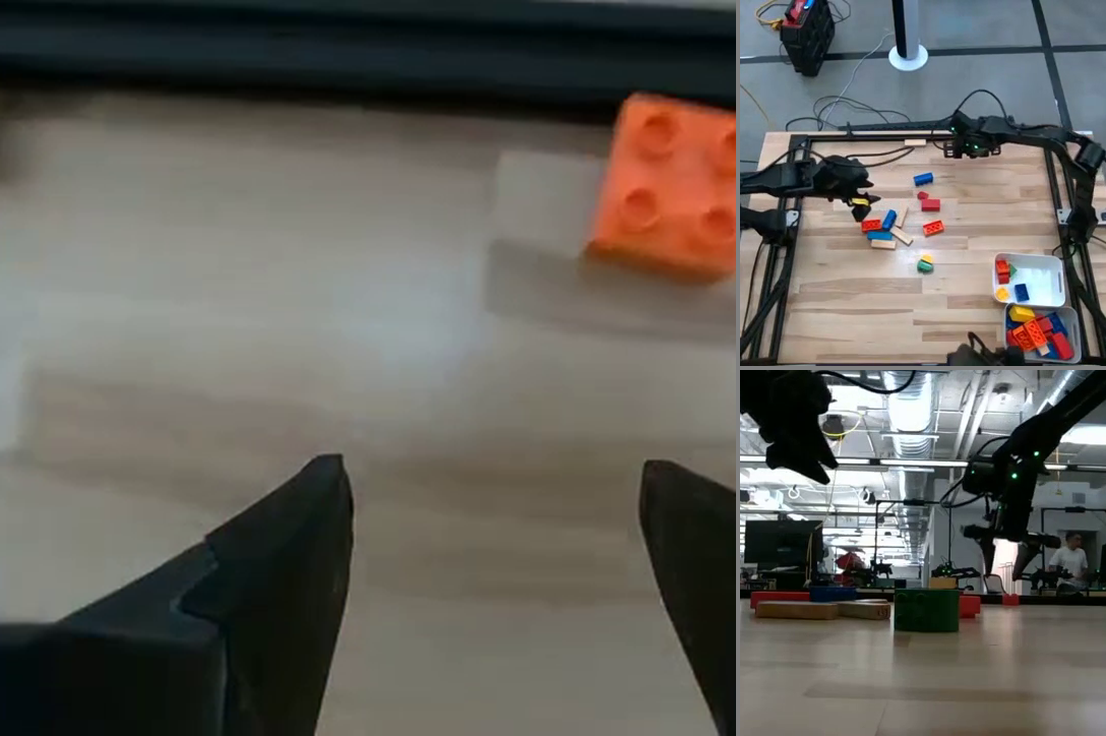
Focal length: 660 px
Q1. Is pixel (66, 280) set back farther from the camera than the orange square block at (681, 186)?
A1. yes

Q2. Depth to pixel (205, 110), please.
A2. 17.9 cm

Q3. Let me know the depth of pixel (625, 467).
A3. 15.7 cm

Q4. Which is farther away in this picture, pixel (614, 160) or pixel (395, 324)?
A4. pixel (395, 324)

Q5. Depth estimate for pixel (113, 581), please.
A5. 18.5 cm

